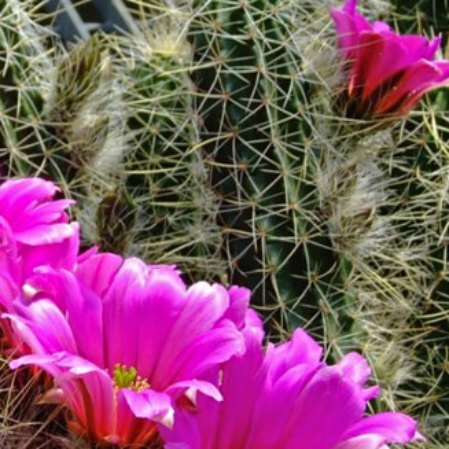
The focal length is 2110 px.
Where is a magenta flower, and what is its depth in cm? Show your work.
Pixel: (124, 339)
Endpoints: (6, 317), (242, 350)
Span in pixels = √((242 - 6)² + (350 - 317)²) = 238 px
Physical span ≈ 7.7 cm
Distance = focal length × physical span / span in pixels = 2110 × 7.7 / 238 = 68.3 cm
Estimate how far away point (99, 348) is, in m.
0.684
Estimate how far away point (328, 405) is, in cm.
68.3
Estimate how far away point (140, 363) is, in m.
0.691
